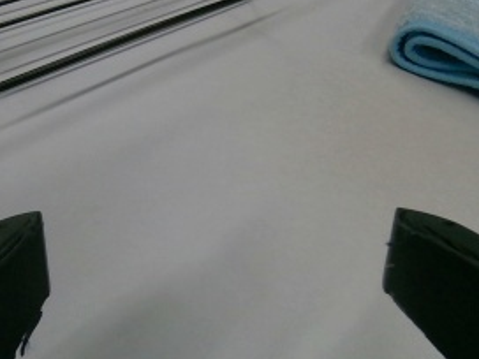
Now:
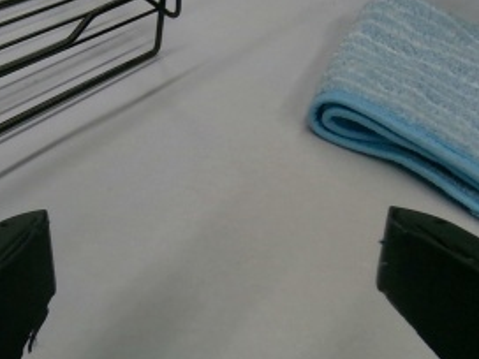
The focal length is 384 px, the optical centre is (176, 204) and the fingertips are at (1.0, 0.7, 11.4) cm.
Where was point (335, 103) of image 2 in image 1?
[420, 32]
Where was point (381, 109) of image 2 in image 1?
[464, 36]
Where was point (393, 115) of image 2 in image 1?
[476, 40]
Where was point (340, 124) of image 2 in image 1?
[422, 53]
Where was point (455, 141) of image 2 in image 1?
out of view
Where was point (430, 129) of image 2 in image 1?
out of view
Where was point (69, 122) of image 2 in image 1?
[178, 41]
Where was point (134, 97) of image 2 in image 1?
[233, 27]
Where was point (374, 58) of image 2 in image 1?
[452, 1]
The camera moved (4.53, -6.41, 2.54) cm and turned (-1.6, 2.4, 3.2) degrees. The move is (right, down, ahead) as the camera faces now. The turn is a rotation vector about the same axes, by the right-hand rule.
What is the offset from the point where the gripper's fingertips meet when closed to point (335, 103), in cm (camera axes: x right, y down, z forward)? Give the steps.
In image 1: (420, 32)
Lens distortion: small
Corrected for the turn = (420, 32) rotated by (1.6, -2.4, -3.2) degrees = (391, 11)
Disparity in y = 11 - 103 = -92 px
Pixels from centre = 11 - 204 = -193 px
Depth = (focal length * move down - pixels from centre * move ahead) / disparity = (384 * (-6.41) - (-193) * 2.54) / (-92) = (-2461.44 - (-490.22)) / (-92) = -1971.22 / (-92) = 21.4 cm
Right of the camera = (x - centre x) * depth / focal length = (335 - 176) * 21.4 / 384 = 8.9 cm
Down from the camera = (y - centre y) * depth / focal length = (103 - 204) * 21.4 / 384 = -5.6 cm
From the fingertips = (right, down, depth) - fingertips = (8.9, -5.6, 21.4) - (1.0, 0.7, 11.4) = (7.9, -6.3, 10.0) cm
Between the fingers? no
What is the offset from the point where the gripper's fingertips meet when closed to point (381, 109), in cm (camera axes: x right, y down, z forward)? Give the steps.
In image 1: (464, 36)
Lens distortion: small
Corrected for the turn = (464, 36) rotated by (1.6, -2.4, -3.2) degrees = (433, 13)
Disparity in y = 13 - 109 = -96 px
Pixels from centre = 13 - 204 = -191 px
Depth = (focal length * move down - pixels from centre * move ahead) / disparity = (384 * (-6.41) - (-191) * 2.54) / (-96) = (-2461.44 - (-485.14)) / (-96) = -1976.3 / (-96) = 20.6 cm
Right of the camera = (x - centre x) * depth / focal length = (381 - 176) * 20.6 / 384 = 11.0 cm
Down from the camera = (y - centre y) * depth / focal length = (109 - 204) * 20.6 / 384 = -5.1 cm
From the fingertips = (right, down, depth) - fingertips = (11.0, -5.1, 20.6) - (1.0, 0.7, 11.4) = (10.0, -5.8, 9.2) cm
Between the fingers? no
